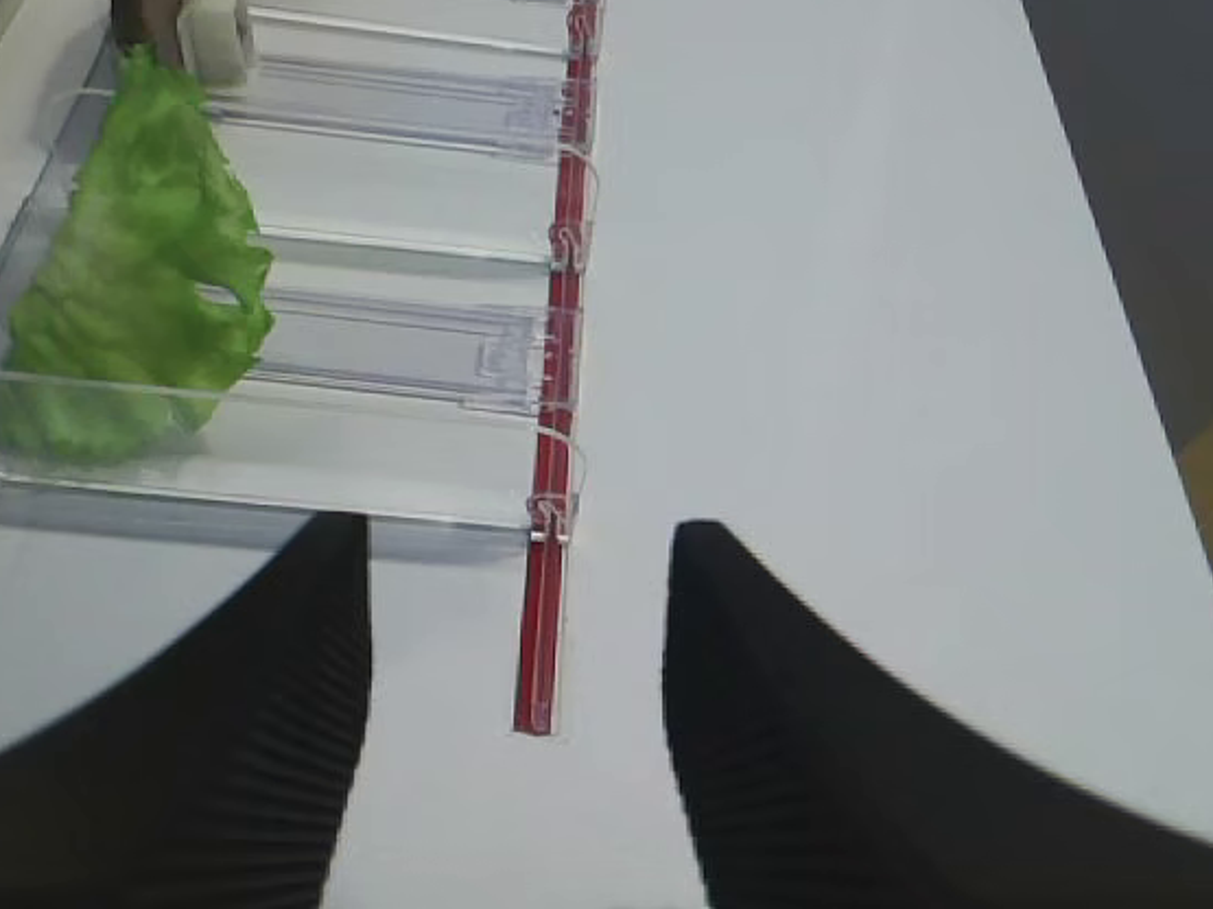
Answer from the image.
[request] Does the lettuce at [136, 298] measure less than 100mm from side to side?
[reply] Yep
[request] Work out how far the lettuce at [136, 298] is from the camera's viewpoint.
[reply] Depth: 290mm.
